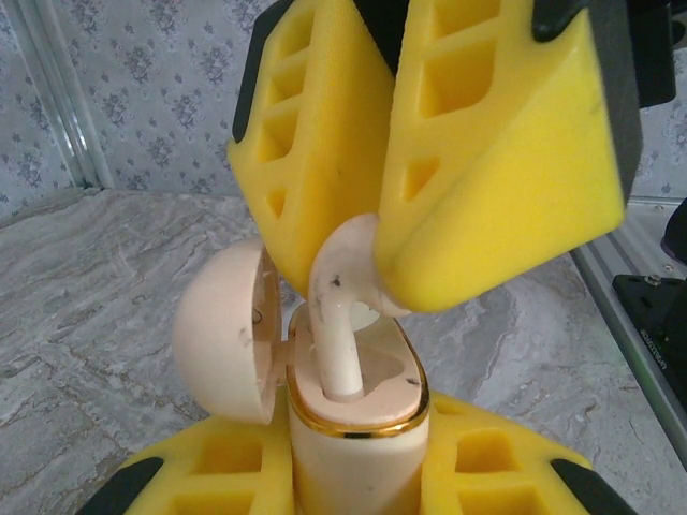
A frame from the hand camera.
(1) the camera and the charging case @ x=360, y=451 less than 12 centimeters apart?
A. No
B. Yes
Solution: B
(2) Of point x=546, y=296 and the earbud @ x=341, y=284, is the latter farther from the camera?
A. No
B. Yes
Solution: A
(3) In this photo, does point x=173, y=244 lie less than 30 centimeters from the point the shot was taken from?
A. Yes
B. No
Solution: B
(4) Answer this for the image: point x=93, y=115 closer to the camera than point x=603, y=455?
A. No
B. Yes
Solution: A
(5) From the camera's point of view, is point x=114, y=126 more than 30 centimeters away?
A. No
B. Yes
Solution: B
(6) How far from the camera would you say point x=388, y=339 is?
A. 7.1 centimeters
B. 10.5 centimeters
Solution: A
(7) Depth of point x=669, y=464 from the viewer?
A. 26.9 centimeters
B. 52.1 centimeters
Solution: A
